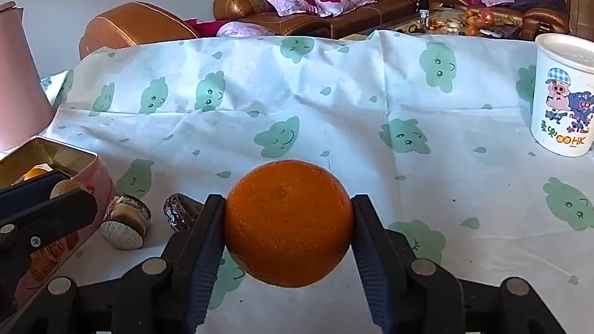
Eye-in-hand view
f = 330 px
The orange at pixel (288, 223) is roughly 4 cm across.
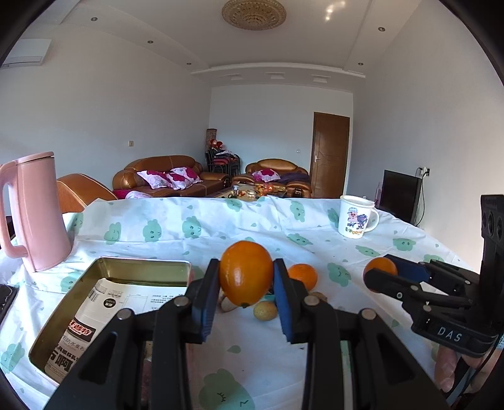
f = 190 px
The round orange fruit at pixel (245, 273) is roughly 3 cm across.
